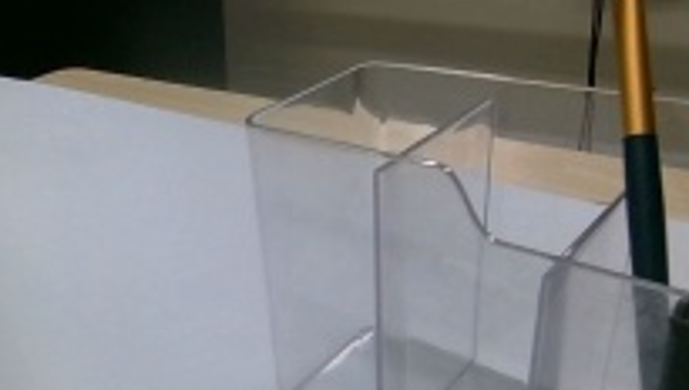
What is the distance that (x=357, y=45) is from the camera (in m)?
1.723

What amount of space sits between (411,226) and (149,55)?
1300mm

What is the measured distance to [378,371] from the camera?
0.195 m

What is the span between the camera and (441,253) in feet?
0.562

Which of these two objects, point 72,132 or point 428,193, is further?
point 72,132

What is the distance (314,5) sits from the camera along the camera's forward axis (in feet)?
5.701

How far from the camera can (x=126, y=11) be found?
133.3 cm

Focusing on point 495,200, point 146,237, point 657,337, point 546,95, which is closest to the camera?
point 657,337

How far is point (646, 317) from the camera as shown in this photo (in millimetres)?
149

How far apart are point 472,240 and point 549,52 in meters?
1.410

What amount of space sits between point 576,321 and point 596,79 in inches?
55.22

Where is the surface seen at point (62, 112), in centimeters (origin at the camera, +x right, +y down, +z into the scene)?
(-21.2, -6.3, 53.2)

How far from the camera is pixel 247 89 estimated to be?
6.391 ft

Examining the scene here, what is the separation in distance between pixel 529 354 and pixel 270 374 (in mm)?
112

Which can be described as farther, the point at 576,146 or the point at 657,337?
the point at 576,146

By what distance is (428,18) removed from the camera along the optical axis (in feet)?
5.267

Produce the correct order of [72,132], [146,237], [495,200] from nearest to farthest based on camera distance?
[495,200] → [146,237] → [72,132]

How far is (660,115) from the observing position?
196mm

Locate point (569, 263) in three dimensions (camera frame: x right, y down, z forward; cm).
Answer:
(4.4, 1.4, 15.4)

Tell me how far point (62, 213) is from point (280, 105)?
22.1cm

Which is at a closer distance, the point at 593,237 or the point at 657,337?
the point at 657,337

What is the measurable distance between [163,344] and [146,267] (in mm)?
62

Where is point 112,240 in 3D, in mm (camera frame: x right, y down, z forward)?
(-115, 22, 350)
